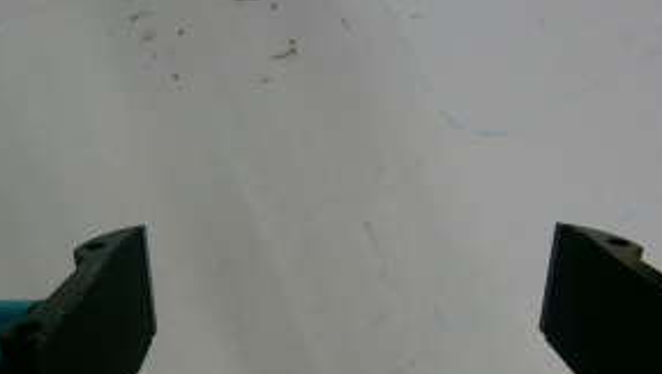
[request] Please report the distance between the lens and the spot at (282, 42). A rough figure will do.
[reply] It's 25 cm away.
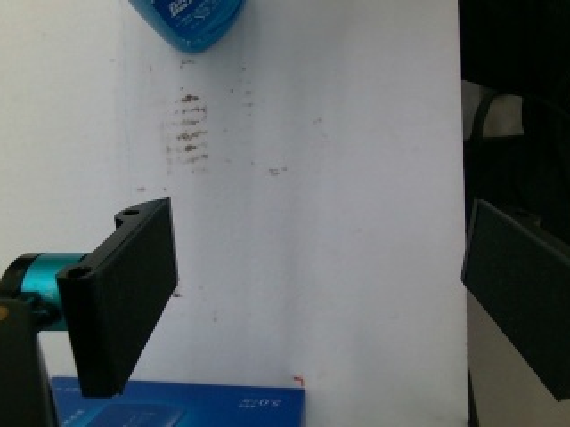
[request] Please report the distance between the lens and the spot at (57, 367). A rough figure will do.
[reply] It's 37 cm away.
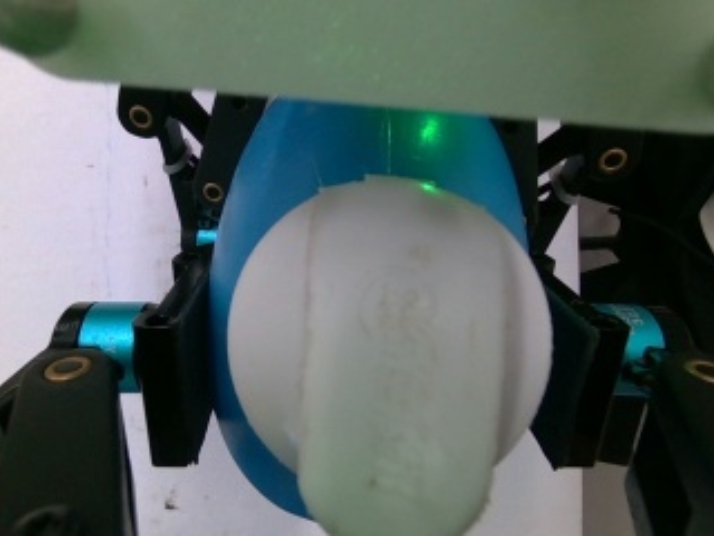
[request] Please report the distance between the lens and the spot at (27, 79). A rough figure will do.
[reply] It's 31 cm away.
